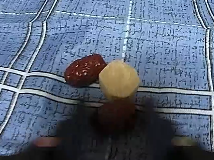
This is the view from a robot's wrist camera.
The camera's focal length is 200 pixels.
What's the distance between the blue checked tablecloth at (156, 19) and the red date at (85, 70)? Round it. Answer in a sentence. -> The distance separating the blue checked tablecloth at (156, 19) and the red date at (85, 70) is roughly 9 centimeters.
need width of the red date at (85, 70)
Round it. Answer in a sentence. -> The real-world width of the red date at (85, 70) is close to 2 centimeters.
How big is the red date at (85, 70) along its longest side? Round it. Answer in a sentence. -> From one end to the other, the red date at (85, 70) is roughly 3 centimeters.
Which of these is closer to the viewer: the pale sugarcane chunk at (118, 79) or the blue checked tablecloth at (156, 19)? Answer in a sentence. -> Comparing the pale sugarcane chunk at (118, 79) and the blue checked tablecloth at (156, 19), the smaller distance from the camera belongs to the pale sugarcane chunk.
